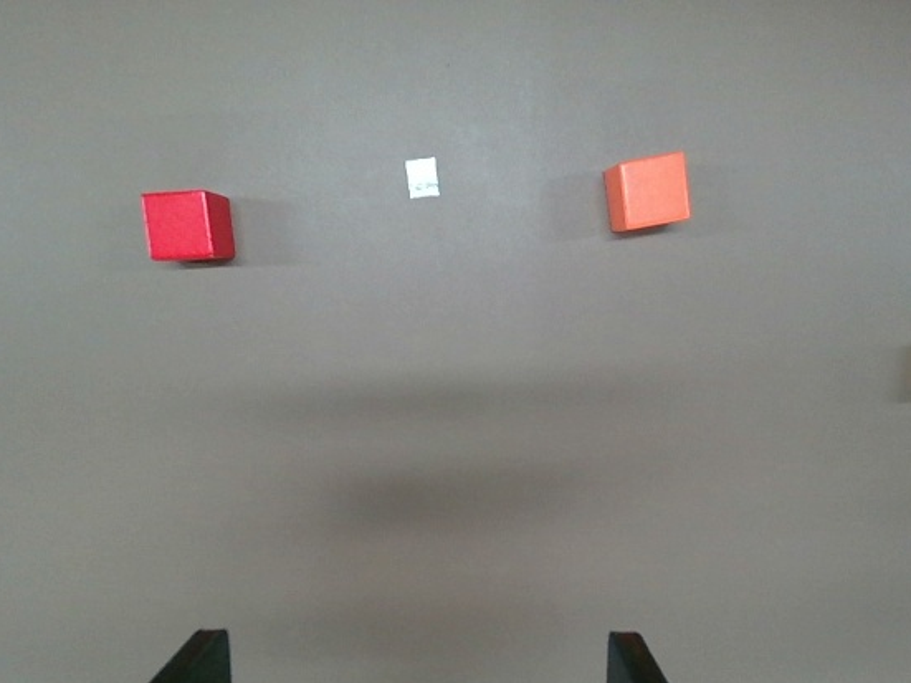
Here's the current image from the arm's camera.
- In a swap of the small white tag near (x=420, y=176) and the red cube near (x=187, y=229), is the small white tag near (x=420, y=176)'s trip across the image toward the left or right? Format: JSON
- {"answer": "left"}
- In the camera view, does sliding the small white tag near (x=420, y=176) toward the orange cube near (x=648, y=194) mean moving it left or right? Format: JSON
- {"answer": "right"}
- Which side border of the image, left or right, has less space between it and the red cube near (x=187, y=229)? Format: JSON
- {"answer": "left"}
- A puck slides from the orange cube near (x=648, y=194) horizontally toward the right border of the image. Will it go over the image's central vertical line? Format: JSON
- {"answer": "no"}
